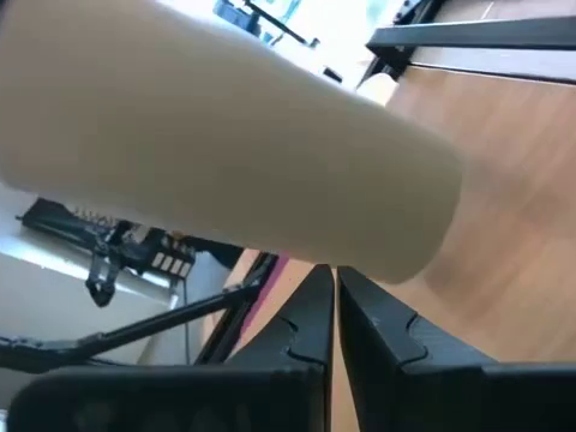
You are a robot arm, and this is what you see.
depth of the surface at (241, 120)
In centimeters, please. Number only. 10.6
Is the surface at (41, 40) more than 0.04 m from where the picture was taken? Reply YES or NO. YES
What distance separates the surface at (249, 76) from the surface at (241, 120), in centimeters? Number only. 1.2
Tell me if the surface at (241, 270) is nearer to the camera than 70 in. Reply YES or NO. YES
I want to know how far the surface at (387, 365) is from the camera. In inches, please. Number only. 2.6
